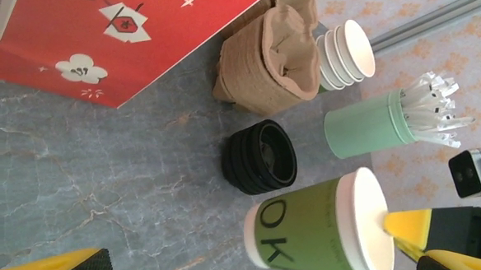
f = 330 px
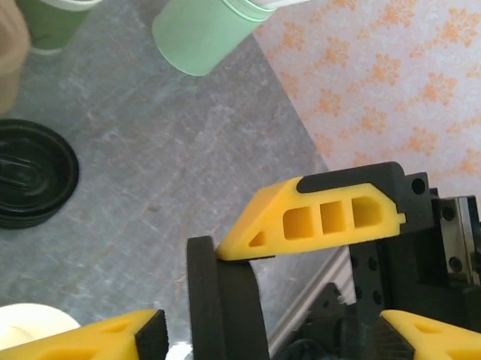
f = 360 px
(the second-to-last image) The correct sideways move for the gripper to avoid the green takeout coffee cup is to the left.
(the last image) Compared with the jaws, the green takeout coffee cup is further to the left in the image.
